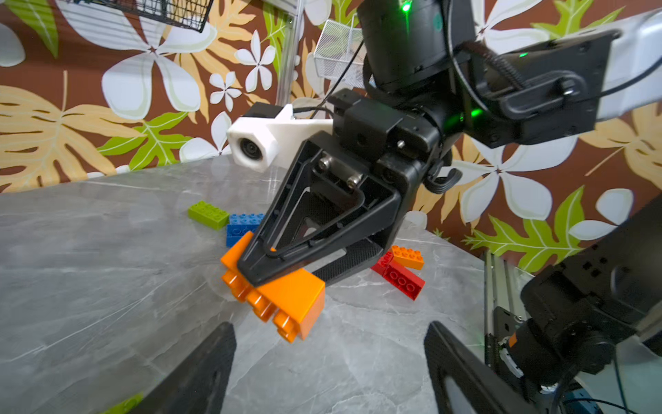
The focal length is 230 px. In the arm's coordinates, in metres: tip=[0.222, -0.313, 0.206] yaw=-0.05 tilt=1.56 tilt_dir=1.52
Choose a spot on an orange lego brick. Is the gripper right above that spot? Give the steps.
Orange lego brick: at (287, 301)
Where the gripper would land: below the image
Gap right in the image ≈ -0.019 m
Gap up in the image ≈ 0.030 m
Image right, in the arm's axes = (cos(yaw), sin(yaw)) = (cos(-0.05), sin(-0.05)) = (0.999, -0.050)
Image up, in the arm's axes = (-sin(yaw), cos(yaw)) = (0.050, 0.999)
Move = gap right × image right + gap up × image up = -0.019 × (0.999, -0.050) + 0.030 × (0.050, 0.999) = (-0.017, 0.031) m
Target = tip + move = (0.222, -0.313) + (-0.017, 0.031) = (0.205, -0.282) m
Length of the move = √((-0.017)² + 0.031²) = 0.035 m
Lined up (within 0.02 m)? 0.035 ≥ 0.02, so no
